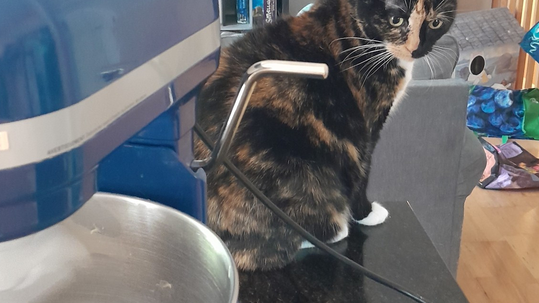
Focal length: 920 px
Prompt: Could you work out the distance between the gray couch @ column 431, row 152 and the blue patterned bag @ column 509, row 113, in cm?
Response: Roughly 133.8 centimetres in a straight line.

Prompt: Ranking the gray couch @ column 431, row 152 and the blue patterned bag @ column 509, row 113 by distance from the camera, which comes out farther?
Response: It would be the blue patterned bag.

